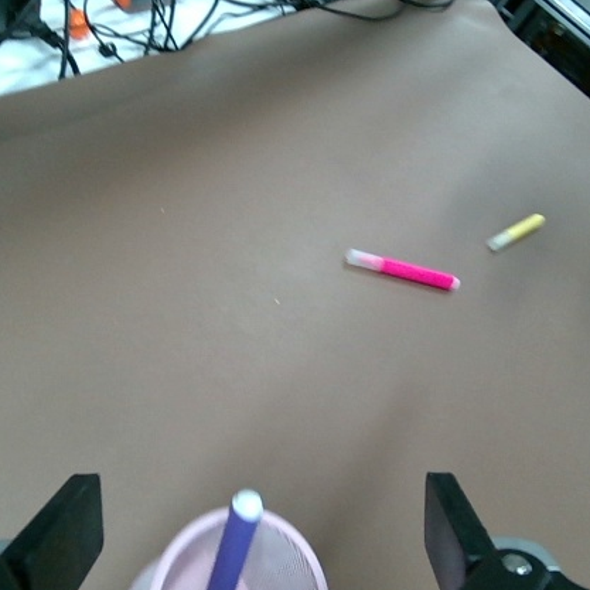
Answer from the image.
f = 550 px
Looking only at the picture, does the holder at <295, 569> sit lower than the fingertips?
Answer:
Yes.
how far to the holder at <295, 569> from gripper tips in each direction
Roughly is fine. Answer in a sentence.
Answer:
Head 1 cm to the right, 11 cm down and 13 cm forward.
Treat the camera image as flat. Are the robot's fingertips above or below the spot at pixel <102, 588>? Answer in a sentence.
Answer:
In the camera image, the robot's fingertips are above the spot at pixel <102, 588>.
